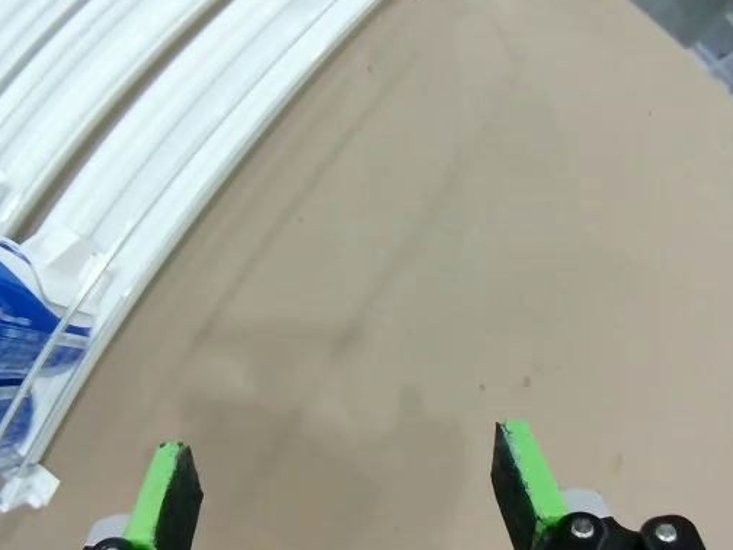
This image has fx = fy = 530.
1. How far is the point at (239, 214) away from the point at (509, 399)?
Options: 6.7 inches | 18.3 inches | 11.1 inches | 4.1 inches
6.7 inches
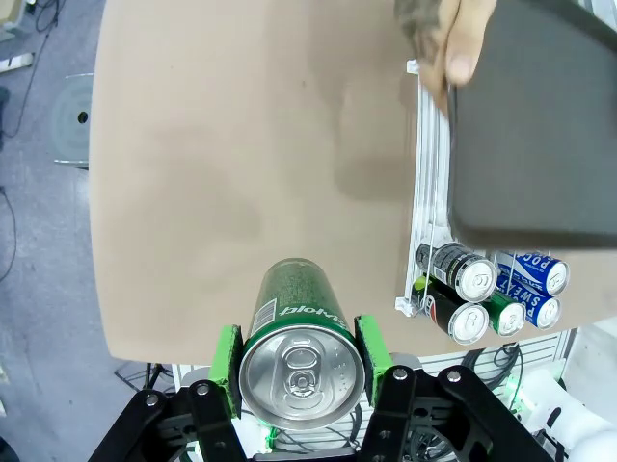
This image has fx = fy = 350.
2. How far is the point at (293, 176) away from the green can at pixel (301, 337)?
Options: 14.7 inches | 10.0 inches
14.7 inches
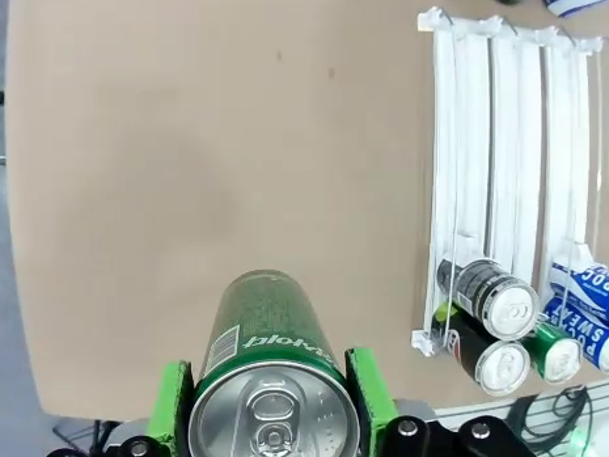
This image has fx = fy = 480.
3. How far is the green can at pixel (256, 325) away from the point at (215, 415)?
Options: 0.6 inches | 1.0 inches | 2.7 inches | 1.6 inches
1.6 inches
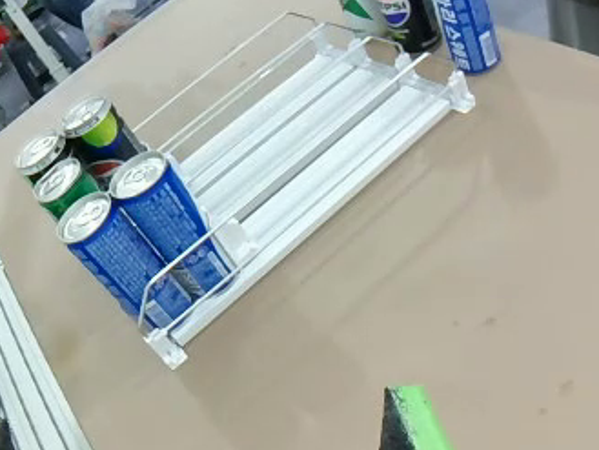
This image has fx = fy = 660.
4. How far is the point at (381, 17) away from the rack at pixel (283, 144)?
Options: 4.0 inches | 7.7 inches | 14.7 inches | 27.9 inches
7.7 inches
